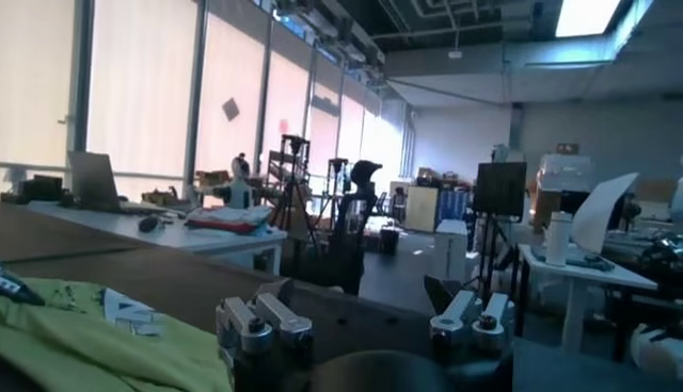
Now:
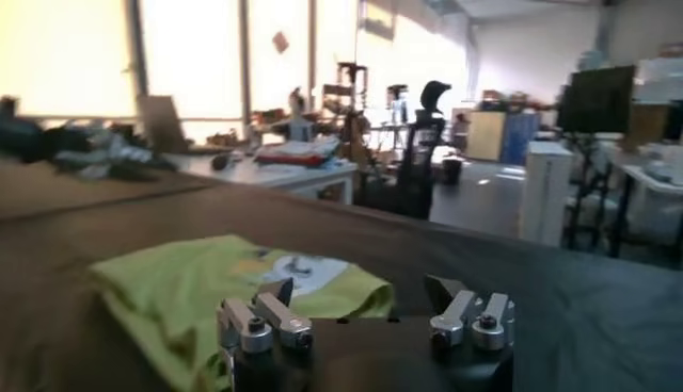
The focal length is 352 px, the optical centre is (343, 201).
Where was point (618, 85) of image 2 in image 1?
[514, 178]
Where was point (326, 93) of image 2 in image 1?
[271, 159]
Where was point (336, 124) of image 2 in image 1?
[279, 189]
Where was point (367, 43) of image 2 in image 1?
[315, 117]
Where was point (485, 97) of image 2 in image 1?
[420, 174]
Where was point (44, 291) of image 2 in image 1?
out of view
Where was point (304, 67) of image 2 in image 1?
[252, 134]
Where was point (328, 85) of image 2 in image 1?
[275, 152]
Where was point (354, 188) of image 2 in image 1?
[284, 254]
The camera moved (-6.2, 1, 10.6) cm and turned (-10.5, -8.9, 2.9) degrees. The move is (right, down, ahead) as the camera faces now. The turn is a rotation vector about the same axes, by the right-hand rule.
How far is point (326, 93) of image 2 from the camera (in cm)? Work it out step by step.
Match in image 1: (271, 159)
Lens distortion: small
Corrected for the turn = (271, 159) rotated by (10.5, 8.9, -2.9) degrees = (321, 95)
Disparity in x = 321 − 326 = -5 px, too small to triangulate
Estimated depth ≈ 552.4 cm
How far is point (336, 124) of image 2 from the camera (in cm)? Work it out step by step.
Match in image 1: (279, 189)
Lens distortion: small
Corrected for the turn = (279, 189) rotated by (10.5, 8.9, -2.9) degrees = (332, 126)
Disparity in x = 332 − 336 = -4 px, too small to triangulate
Estimated depth ≈ 511.7 cm
